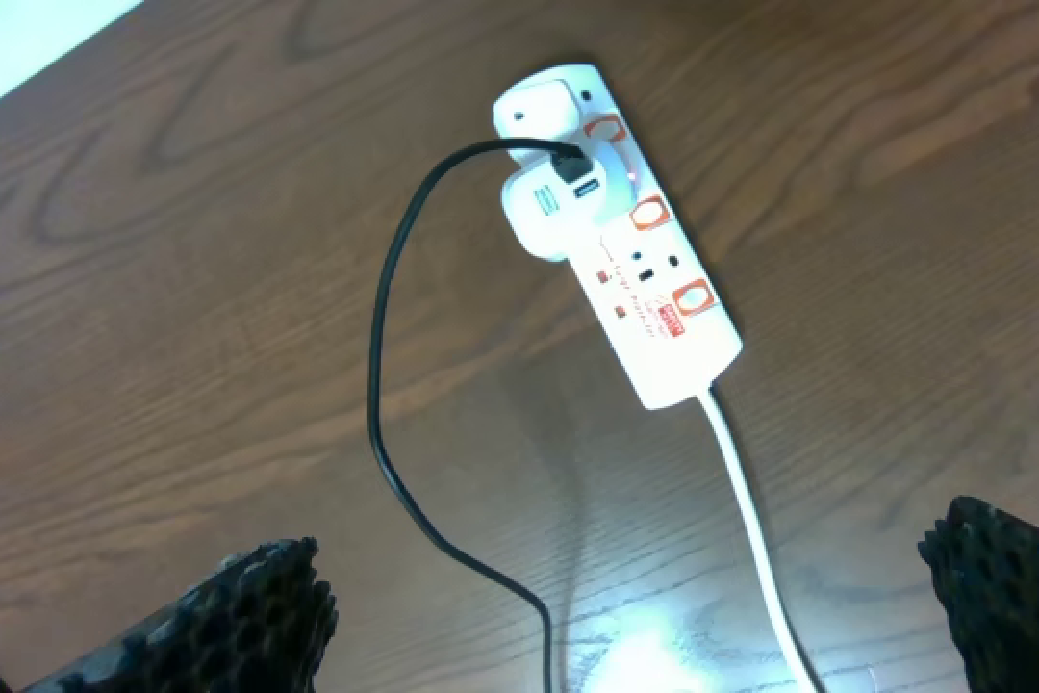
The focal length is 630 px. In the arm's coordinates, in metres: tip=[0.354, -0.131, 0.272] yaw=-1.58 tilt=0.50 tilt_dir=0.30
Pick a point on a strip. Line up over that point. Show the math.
Strip: at (645, 289)
Spot straight below the gripper: (680, 425)
Offset right in the image ≈ -0.018 m
Offset up in the image ≈ 0.077 m
Image right, in the arm's axes = (cos(yaw), sin(yaw)) = (cos(-1.58), sin(-1.58)) = (-0.009, -1.000)
Image up, in the arm's axes = (-sin(yaw), cos(yaw)) = (1.000, -0.009)
Move = offset right * image right + offset up * image up = -0.018 * (-0.009, -1.000) + 0.077 * (1.000, -0.009) = (0.077, 0.017) m
Target = tip + move = (0.354, -0.131) + (0.077, 0.017) = (0.431, -0.114) m
Length of the move = sqrt(0.077^2 + 0.017^2) = 0.079 m
Already lined up (within 0.02 m)? 0.079 >= 0.02, so no
